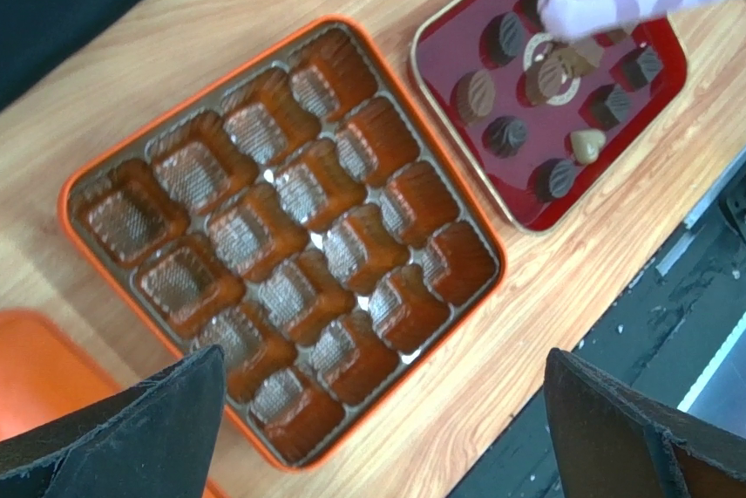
Question: what sideways move puts the gripper in line with the red tray at (446,52)?
Answer: right 1.6 in

Question: is the orange compartmented box at (276,221) on the gripper's right side
True or false?
Answer: false

Question: If the hand keeps moving straight where it points, how far until the fingertips are level with the orange compartmented box at (276,221)?
Answer: 6.1 in

Question: Looking down the gripper's axis, how far ahead of the tips is the red tray at (446,52)?
Answer: 11.7 in

